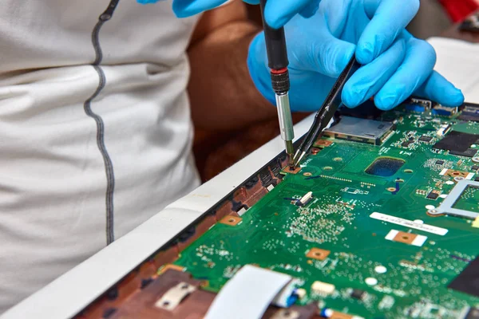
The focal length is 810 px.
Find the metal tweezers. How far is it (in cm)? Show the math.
Pixel: (326, 111)
Opposite edges: (293, 167), (355, 57)
Size in the image = √((355 - 293)² + (167 - 57)²) = 126 px
Real size ≈ 8.8 cm
Distance = focal length × real size / size in the image = 810 × 8.8 / 126 = 56.6 cm
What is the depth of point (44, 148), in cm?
57.0
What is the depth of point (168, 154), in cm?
65.3
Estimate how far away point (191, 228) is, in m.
0.49
